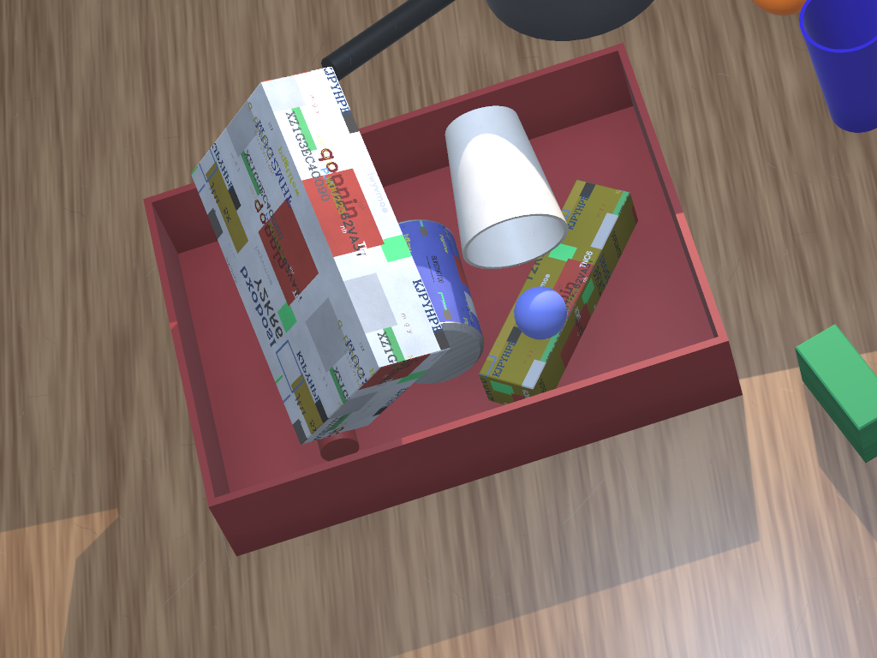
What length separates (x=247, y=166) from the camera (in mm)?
2160

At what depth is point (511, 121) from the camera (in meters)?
2.245

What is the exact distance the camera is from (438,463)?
2184 millimetres

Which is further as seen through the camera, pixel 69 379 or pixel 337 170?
pixel 69 379

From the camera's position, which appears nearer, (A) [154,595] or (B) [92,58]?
(A) [154,595]

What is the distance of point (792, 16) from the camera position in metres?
2.390

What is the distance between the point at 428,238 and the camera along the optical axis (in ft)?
7.406

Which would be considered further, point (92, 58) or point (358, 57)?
point (92, 58)

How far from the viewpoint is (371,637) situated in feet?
7.080

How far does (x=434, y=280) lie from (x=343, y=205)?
15.6cm

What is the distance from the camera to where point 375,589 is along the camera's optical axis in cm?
218.0

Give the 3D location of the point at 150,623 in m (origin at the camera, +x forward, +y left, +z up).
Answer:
(2.207, 0.216, -0.221)

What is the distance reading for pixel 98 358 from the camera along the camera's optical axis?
7.727 ft

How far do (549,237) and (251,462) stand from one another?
28.7 cm

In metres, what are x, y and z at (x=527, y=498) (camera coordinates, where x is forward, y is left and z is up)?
(2.194, -0.066, -0.126)

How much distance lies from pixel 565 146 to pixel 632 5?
141mm

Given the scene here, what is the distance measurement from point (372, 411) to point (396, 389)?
46mm
